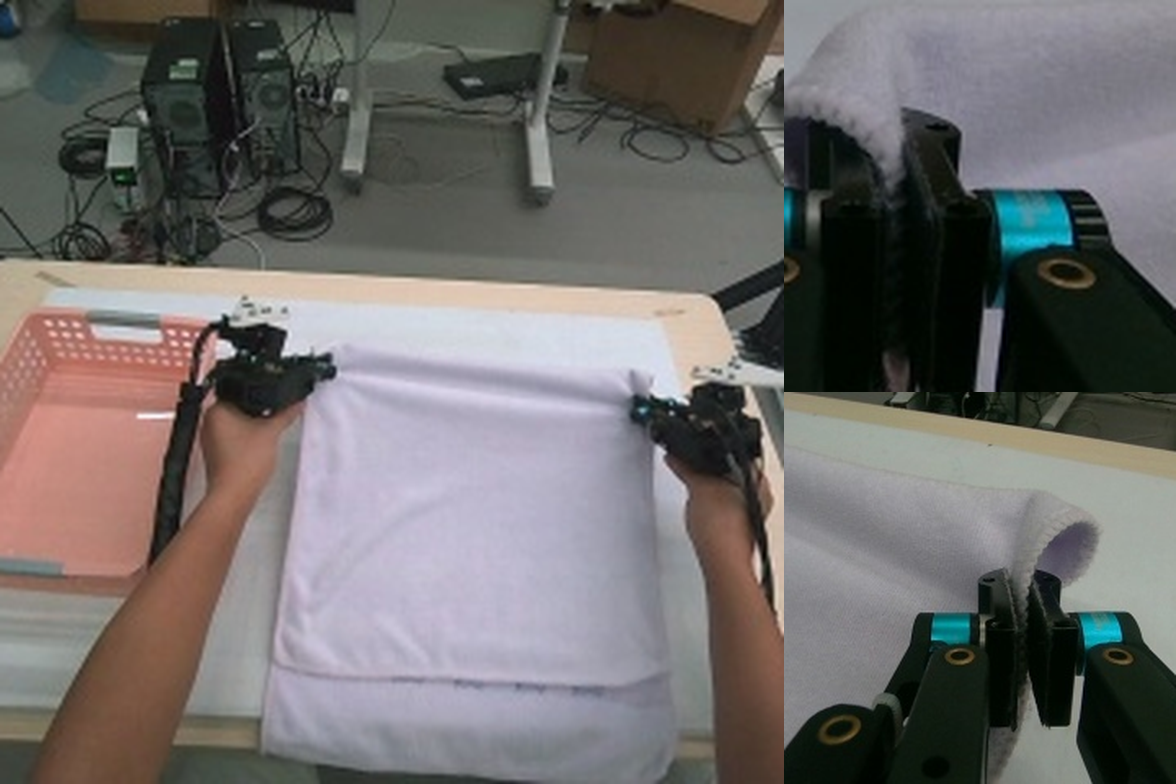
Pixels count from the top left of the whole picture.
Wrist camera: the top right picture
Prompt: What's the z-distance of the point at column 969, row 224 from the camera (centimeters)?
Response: 8.1 cm

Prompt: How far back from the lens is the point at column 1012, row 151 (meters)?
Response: 0.196 m

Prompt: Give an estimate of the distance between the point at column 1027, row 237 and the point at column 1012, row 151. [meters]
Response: 0.111 m

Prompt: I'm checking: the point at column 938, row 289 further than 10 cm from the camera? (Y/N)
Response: N

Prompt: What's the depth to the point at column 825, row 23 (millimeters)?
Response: 249 mm

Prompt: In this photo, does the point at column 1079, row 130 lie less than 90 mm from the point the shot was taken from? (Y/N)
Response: N

